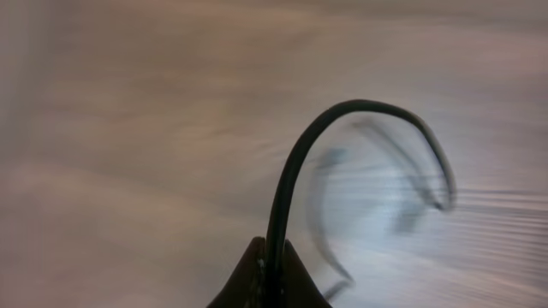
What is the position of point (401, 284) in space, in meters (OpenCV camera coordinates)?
(0.174, 0.179, 0.380)

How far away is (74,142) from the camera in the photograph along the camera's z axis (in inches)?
19.30

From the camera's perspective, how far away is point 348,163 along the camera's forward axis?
0.425 m

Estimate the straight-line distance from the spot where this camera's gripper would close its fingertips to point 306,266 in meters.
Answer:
0.333

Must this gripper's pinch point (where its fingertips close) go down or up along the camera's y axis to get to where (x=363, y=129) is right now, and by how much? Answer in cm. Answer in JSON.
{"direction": "up", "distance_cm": 7.3}

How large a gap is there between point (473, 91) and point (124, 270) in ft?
2.002

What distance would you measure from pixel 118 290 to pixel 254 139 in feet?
1.025

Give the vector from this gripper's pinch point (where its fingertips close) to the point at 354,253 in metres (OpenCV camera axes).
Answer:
(0.114, 0.108, 0.300)

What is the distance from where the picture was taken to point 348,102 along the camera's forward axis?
44.8 cm

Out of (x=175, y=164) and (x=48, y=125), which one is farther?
(x=48, y=125)

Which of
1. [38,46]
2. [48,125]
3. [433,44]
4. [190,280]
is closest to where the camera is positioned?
[190,280]

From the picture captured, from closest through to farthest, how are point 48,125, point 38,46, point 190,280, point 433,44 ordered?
point 190,280, point 433,44, point 48,125, point 38,46

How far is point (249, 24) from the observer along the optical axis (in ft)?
1.652

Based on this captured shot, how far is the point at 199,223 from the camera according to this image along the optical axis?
43.1 cm

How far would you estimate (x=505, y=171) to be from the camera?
1.302ft

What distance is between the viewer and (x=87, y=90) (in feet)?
1.681

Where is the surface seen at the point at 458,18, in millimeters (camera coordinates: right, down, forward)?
(290, -215, 434)

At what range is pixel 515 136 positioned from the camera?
1.332 ft

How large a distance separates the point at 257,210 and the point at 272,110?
16.4 centimetres

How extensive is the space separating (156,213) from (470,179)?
0.479m

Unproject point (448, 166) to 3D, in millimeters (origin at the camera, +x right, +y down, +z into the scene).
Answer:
(256, 17, 408)

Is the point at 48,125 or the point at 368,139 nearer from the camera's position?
the point at 368,139

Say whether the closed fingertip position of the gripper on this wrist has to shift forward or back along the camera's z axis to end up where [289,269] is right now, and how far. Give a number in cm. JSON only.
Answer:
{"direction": "back", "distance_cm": 2.4}

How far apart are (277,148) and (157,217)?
0.221 meters

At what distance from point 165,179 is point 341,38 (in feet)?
1.244

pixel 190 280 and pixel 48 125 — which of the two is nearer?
pixel 190 280

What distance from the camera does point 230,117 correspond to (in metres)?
0.466
